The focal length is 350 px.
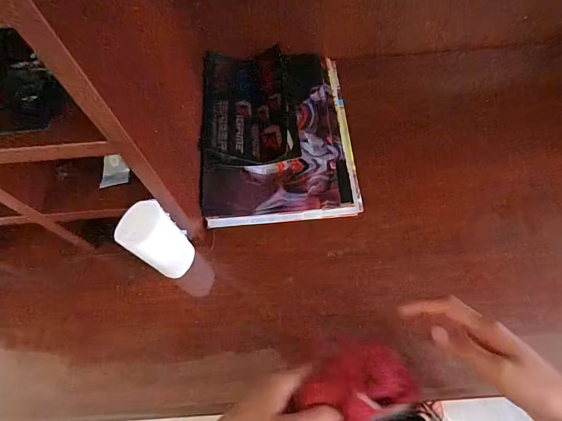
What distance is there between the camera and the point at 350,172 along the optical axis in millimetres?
509

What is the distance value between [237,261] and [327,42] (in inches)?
16.16

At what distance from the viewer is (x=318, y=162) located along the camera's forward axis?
0.508 m

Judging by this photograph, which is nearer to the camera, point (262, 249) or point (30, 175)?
point (30, 175)

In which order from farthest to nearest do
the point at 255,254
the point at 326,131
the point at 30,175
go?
the point at 326,131, the point at 255,254, the point at 30,175

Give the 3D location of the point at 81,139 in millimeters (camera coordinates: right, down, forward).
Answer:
(-227, -80, 401)

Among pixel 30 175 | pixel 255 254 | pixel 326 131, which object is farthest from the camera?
pixel 326 131

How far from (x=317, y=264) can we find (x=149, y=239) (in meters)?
0.227

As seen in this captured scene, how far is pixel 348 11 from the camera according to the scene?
1.915 ft

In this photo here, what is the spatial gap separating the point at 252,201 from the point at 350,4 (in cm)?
36.7

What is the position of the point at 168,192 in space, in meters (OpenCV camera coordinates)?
(-0.146, -0.024, 0.458)

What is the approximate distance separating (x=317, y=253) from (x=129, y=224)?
24.6 cm

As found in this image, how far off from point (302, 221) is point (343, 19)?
14.12 inches

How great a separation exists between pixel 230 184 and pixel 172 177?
7.9 cm

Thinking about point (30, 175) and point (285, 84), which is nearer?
point (30, 175)

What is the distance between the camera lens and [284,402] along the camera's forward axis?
0.286 m

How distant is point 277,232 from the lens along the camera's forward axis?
0.489m

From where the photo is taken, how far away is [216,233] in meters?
0.484

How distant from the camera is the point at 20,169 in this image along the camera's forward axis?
0.350m

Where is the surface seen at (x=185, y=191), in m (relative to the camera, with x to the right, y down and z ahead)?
(-0.127, -0.026, 0.471)

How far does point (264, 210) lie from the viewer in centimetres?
49.4

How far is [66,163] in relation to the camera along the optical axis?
386 mm
